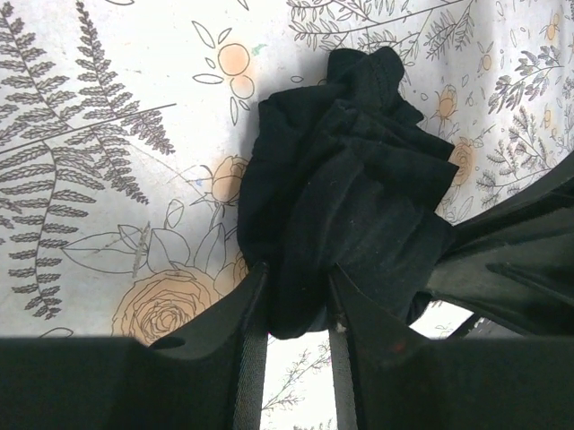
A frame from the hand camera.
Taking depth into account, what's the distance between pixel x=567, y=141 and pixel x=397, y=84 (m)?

0.25 m

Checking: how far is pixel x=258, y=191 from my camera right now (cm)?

14 cm

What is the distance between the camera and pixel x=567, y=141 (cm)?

32 cm

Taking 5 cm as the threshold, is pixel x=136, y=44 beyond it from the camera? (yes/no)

yes

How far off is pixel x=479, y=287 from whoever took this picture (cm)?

17 cm

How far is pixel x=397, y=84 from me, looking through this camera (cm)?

16 cm

